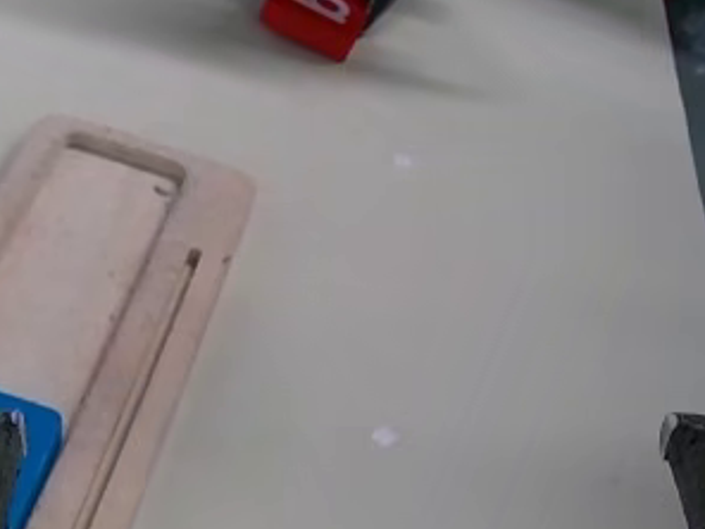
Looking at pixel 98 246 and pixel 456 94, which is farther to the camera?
pixel 456 94

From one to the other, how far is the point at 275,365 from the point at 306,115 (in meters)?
0.085

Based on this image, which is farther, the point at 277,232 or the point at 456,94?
the point at 456,94

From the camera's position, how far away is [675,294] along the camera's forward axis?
0.860 ft

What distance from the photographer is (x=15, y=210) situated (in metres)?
0.209

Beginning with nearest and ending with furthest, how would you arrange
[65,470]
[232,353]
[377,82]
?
[65,470], [232,353], [377,82]

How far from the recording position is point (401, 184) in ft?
0.846

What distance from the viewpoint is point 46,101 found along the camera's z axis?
236mm

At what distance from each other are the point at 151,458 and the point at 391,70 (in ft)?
0.504

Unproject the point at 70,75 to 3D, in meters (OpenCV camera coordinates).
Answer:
(-0.073, -0.049, 0.244)

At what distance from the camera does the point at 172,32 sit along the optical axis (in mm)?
269

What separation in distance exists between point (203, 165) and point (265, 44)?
60mm

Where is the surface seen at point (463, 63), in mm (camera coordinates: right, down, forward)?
(33, -61, 303)

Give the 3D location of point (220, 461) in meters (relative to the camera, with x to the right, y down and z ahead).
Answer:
(-0.027, 0.040, 0.187)

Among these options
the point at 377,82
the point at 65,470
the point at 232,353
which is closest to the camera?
the point at 65,470

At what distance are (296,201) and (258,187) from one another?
1.0 cm

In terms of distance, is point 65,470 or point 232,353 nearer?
point 65,470

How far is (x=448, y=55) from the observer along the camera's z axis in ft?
0.993

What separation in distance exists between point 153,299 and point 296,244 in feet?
0.139

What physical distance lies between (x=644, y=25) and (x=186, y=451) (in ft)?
0.809

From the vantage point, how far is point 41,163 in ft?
0.721

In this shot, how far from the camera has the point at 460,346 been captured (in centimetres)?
22.7

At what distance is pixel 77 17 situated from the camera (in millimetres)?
260
